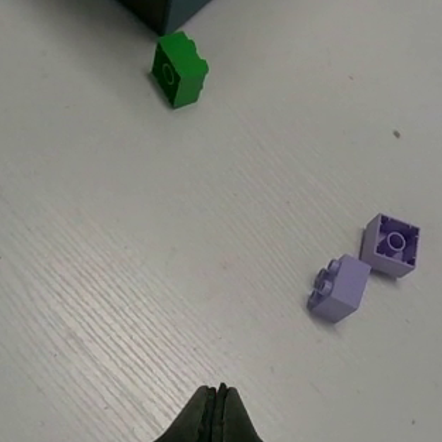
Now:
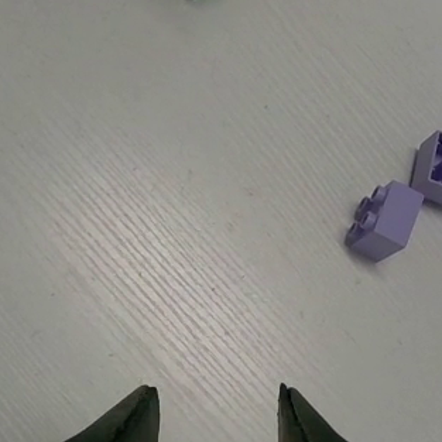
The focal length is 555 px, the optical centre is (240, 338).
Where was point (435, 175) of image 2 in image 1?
[380, 250]
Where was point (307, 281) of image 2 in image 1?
[275, 341]
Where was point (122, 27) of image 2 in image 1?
[114, 132]
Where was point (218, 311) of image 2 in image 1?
[199, 367]
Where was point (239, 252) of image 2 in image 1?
[216, 316]
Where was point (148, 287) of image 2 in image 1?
[139, 348]
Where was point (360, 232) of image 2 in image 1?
[319, 297]
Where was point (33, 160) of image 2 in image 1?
[38, 241]
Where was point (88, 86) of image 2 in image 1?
[86, 180]
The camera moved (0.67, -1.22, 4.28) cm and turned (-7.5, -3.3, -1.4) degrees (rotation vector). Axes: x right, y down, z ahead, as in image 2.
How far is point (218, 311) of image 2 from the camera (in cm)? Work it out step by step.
Match in image 1: (199, 367)
Lens distortion: small
Corrected for the turn = (199, 367) rotated by (7.5, 3.3, 1.4) degrees = (231, 294)
Shift in y = 294 − 311 = -17 px
Pixels from centre = 294 − 338 = -44 px
Depth = (focal length × move down − pixels from centre × move ahead) / shift = (555 × (-1.22) − (-44) × 4.28) / (-17) = (-677.1 − (-188.32)) / (-17) = -488.78 / (-17) = 28.8 cm
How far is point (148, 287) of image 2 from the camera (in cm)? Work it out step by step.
Match in image 1: (139, 348)
Lens distortion: small
Corrected for the turn = (139, 348) rotated by (7.5, 3.3, 1.4) degrees = (172, 273)
Shift in x = 172 − 148 = 24 px
Pixels from centre = 172 − 240 = -68 px
Depth = (focal length × move right − pixels from centre × move ahead) / shift = (555 × 0.67 − (-68) × 4.28) / 24 = (371.85 − (-291.04)) / 24 = 662.89 / 24 = 27.6 cm
